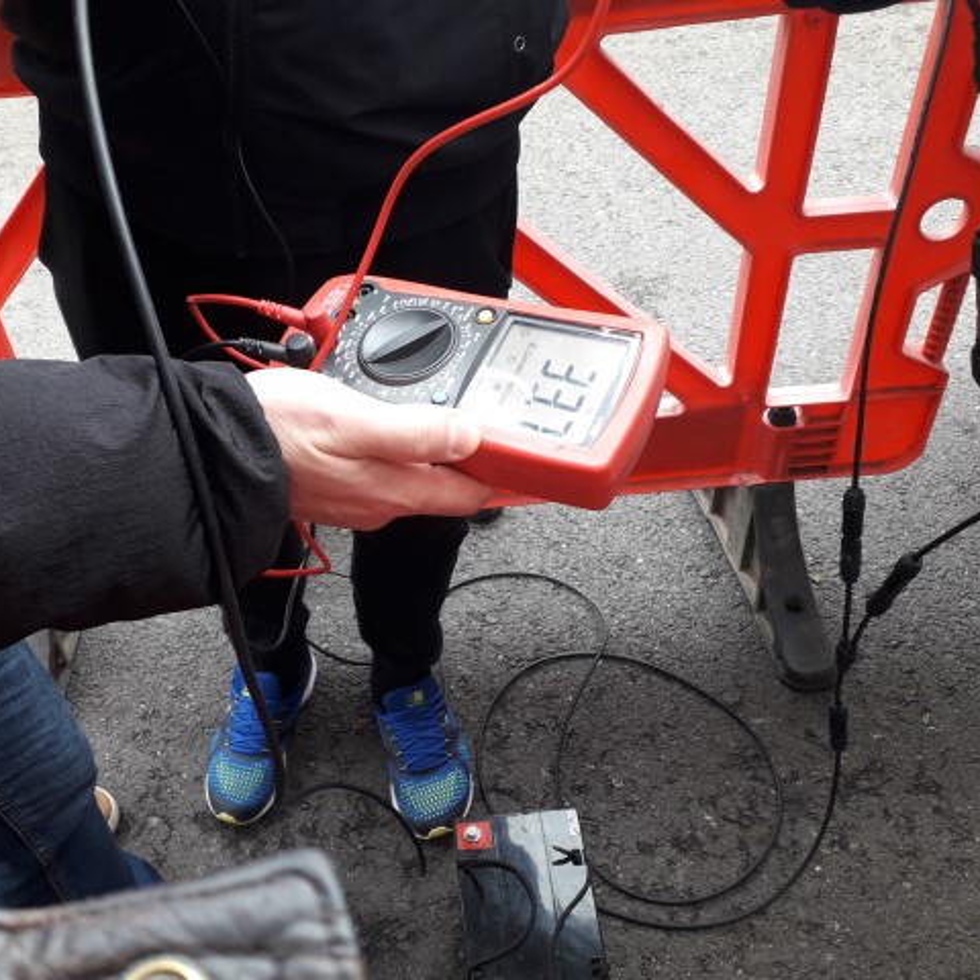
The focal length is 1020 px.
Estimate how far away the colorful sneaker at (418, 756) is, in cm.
145.0
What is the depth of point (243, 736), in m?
1.432
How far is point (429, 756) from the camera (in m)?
1.394
